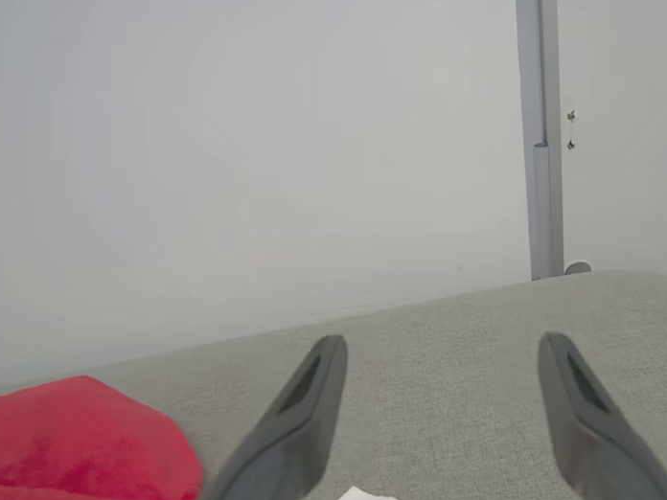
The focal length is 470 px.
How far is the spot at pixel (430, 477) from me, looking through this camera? 28.1 centimeters
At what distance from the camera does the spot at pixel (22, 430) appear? 32.0 centimeters
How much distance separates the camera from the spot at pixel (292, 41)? 55.2 centimeters
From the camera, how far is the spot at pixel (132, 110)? 58.4 centimeters
